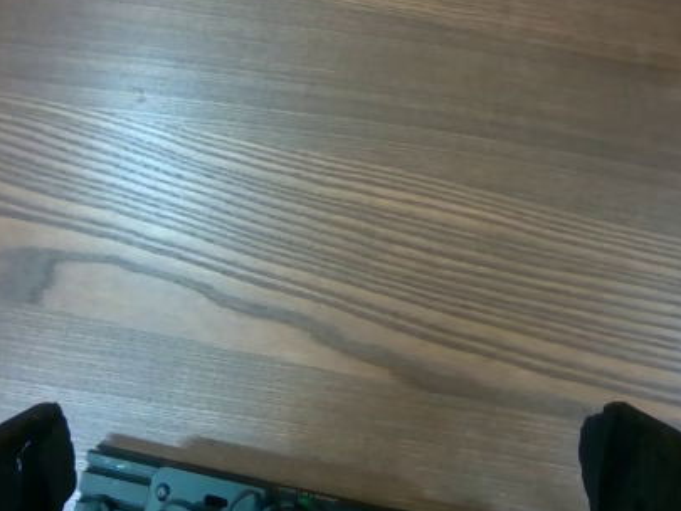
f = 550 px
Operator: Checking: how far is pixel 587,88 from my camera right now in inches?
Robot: about 16 inches
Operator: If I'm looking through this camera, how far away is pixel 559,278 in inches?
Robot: about 15 inches
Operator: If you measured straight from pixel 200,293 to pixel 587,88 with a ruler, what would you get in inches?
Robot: about 13 inches
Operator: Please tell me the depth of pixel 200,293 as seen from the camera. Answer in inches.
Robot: about 16 inches
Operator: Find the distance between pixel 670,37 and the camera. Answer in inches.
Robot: about 16 inches
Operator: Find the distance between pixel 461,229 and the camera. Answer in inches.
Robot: about 16 inches
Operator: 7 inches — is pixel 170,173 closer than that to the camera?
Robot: no
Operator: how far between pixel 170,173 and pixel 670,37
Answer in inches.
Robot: about 15 inches
